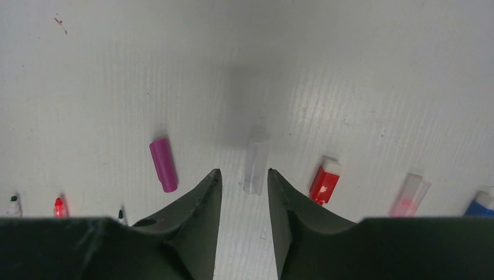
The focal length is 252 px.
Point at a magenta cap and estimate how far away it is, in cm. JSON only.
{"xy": [163, 164], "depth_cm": 18.6}
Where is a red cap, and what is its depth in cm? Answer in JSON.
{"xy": [325, 181], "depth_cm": 18.1}
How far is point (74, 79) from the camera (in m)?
0.179
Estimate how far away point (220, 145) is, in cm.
18.8
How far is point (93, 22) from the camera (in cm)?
16.7
